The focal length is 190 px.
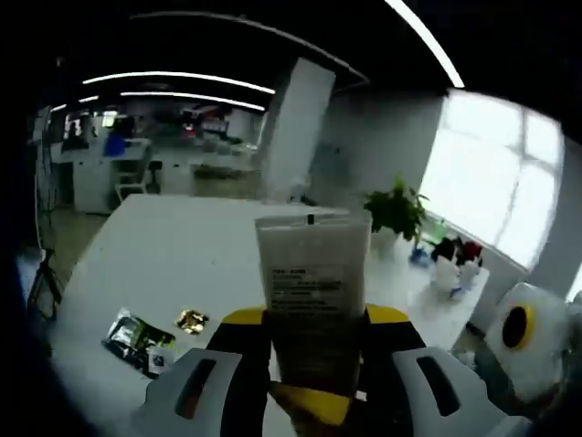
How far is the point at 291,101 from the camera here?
2.381 metres

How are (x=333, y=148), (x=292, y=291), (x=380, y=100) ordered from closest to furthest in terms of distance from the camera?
(x=292, y=291), (x=380, y=100), (x=333, y=148)

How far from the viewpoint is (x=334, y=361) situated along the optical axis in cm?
8.5

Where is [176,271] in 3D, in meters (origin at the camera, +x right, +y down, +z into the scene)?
(-0.331, 0.148, 0.470)

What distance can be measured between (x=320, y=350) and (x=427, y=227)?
1.876 m

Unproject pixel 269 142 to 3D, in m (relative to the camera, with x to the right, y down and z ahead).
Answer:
(-0.319, -1.101, 2.645)

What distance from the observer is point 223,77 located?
350.4 centimetres

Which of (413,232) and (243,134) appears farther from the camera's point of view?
(243,134)

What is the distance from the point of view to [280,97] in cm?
248.8

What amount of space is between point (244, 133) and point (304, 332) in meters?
5.736

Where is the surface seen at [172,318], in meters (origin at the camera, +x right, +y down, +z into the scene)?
(-0.271, 0.216, 0.328)

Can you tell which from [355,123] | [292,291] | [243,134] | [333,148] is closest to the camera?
[292,291]

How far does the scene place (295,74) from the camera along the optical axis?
2.175 m

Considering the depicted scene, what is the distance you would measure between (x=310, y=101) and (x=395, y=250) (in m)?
2.445

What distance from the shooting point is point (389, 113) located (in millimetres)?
2293

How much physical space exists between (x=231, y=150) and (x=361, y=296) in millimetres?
5086

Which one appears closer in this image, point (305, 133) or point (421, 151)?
point (421, 151)

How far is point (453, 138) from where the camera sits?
5.032 feet

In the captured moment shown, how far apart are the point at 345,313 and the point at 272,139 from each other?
2.755m

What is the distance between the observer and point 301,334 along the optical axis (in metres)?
0.090

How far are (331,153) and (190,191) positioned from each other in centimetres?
243.4

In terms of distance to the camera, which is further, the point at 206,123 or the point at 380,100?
the point at 206,123

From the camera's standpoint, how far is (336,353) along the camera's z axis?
0.085 meters
